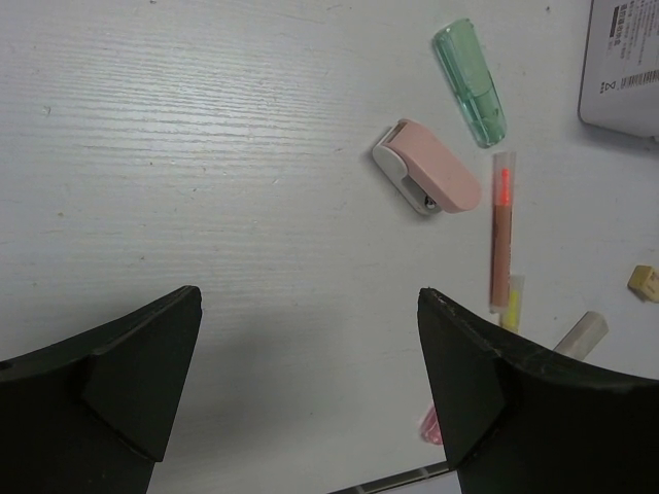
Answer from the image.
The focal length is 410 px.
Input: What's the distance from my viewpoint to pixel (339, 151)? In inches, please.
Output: 9.8
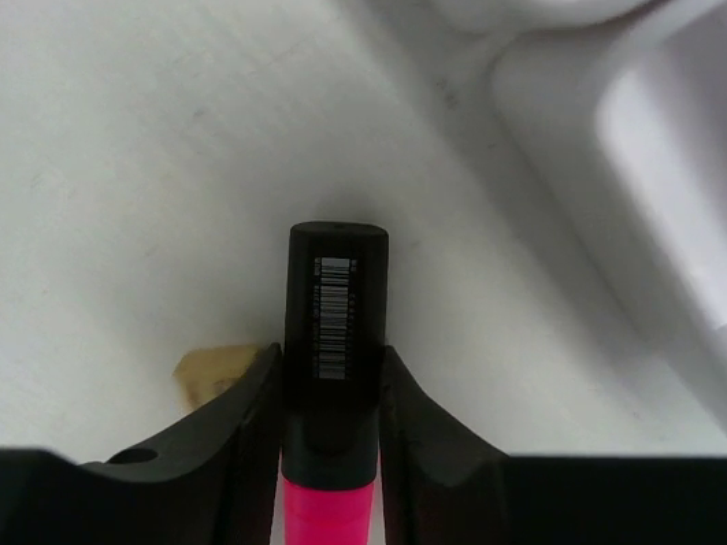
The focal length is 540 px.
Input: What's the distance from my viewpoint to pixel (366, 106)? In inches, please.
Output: 5.0
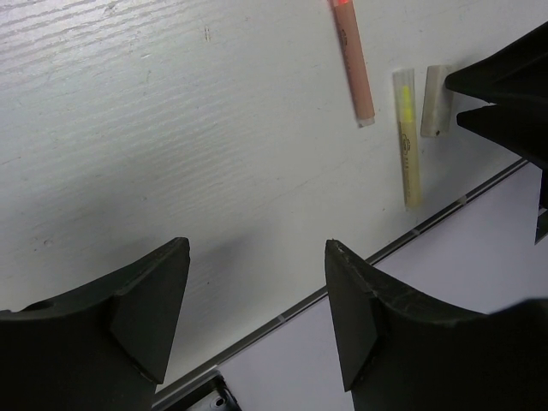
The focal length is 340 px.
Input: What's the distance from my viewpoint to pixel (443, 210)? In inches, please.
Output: 12.6
